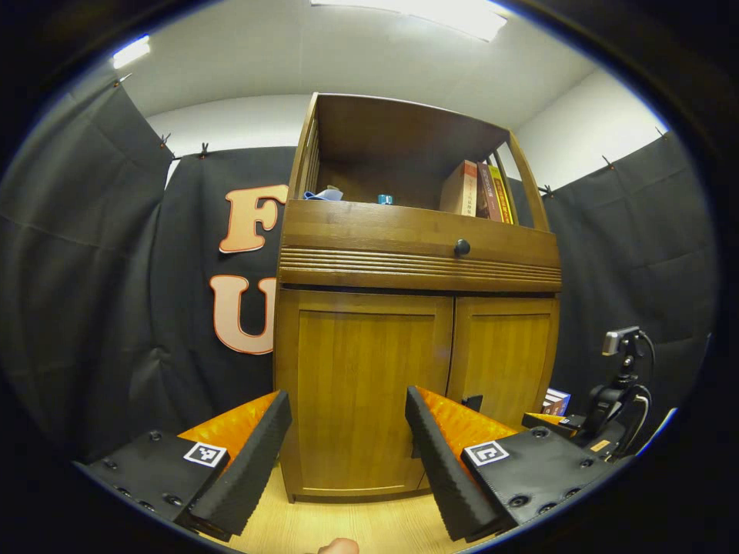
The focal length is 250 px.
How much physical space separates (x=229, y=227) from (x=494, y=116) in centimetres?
245.2

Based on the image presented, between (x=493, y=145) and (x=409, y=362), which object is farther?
(x=493, y=145)

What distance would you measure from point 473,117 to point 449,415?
2.726 ft

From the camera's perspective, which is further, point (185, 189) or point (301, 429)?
point (185, 189)

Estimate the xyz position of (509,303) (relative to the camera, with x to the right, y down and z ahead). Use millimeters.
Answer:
(253, 52, 389)

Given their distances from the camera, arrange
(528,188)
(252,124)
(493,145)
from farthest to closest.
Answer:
(252,124) > (493,145) > (528,188)

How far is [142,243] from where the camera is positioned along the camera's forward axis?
622 millimetres

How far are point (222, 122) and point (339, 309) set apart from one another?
4.913 ft

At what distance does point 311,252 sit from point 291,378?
0.700 feet

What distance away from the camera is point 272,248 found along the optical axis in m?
0.84

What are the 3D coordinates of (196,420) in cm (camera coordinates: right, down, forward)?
(-68.3, 66.8, 64.8)

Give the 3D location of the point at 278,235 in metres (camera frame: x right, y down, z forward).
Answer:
(-0.333, -0.177, 0.849)

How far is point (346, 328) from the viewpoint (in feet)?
1.14

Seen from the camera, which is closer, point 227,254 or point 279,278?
point 279,278

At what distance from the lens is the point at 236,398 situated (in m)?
0.77

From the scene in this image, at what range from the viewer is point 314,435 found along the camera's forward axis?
12.28 inches

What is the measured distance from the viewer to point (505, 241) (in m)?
0.41

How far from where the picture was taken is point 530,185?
0.51 metres

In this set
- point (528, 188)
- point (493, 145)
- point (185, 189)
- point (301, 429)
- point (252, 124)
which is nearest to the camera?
point (301, 429)

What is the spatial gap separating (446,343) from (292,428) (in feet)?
0.96

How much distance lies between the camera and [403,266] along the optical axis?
1.198 feet

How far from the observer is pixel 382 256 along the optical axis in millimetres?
363

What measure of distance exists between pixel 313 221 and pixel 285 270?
0.10 m
